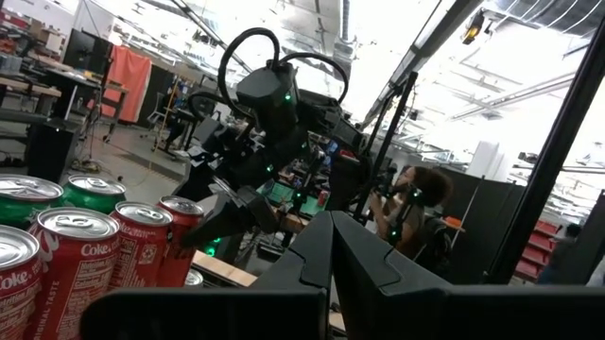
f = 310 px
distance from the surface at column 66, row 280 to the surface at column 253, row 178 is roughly 0.21 m
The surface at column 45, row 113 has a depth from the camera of 3.19 m.
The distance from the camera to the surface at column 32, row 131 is 2.73 m.
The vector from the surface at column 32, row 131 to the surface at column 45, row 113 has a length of 0.59 m.
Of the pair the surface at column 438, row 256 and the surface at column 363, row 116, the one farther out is the surface at column 363, row 116.
